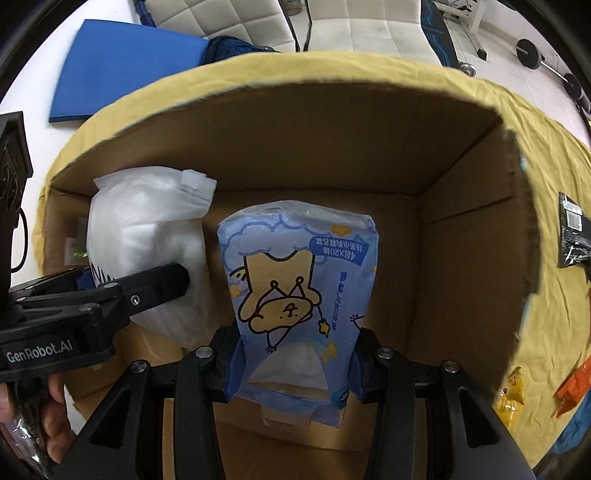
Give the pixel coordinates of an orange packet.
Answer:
(576, 384)

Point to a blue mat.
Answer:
(125,62)

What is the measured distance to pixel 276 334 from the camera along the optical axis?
0.089m

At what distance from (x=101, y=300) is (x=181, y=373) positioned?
0.058 m

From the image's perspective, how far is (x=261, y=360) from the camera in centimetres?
9.3

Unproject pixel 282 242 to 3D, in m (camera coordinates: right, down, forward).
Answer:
(-0.004, -0.003, 0.078)

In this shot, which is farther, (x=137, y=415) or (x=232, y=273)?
(x=232, y=273)

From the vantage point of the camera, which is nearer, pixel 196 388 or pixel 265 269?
pixel 196 388

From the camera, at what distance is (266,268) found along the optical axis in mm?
82

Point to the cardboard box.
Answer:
(461, 258)

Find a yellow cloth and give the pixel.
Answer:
[554, 314]

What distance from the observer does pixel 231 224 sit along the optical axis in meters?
0.078

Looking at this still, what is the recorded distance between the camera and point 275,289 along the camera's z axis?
3.30 inches

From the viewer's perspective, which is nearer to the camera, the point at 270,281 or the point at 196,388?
the point at 196,388

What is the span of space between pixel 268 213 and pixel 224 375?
59mm

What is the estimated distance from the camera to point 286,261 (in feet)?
0.264

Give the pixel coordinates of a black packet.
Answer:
(572,229)

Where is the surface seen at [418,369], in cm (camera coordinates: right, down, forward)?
(4.8, 4.6, 6.9)

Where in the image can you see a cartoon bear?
(299,295)

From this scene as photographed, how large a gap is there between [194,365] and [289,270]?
49mm

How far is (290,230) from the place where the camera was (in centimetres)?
7.7

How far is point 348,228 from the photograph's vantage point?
74 mm

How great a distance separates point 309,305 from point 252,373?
1.80 inches
